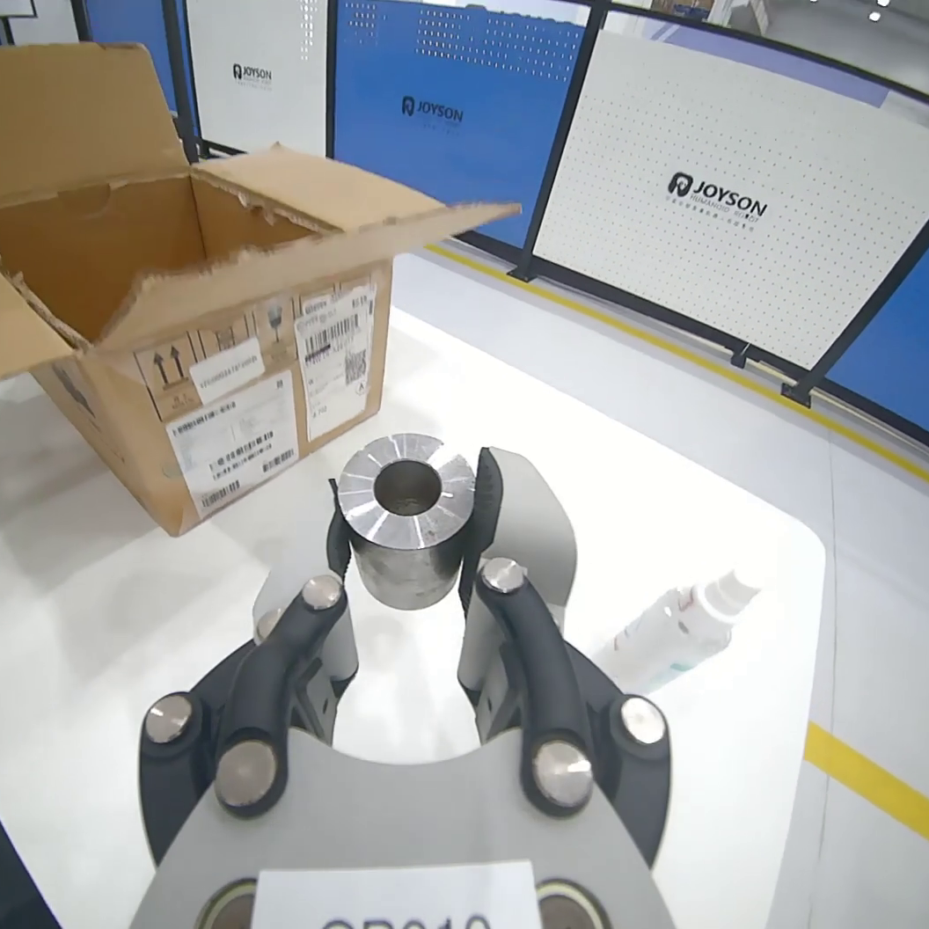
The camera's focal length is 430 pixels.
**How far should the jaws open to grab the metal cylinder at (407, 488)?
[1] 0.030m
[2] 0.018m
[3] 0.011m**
1

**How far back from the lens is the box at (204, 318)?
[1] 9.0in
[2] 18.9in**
1

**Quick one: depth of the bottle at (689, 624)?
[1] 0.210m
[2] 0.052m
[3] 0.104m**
1

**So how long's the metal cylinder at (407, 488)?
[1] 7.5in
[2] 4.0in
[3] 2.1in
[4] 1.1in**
3

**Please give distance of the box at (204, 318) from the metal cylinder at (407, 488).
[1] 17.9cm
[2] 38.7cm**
1

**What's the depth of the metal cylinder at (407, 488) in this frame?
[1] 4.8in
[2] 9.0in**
1

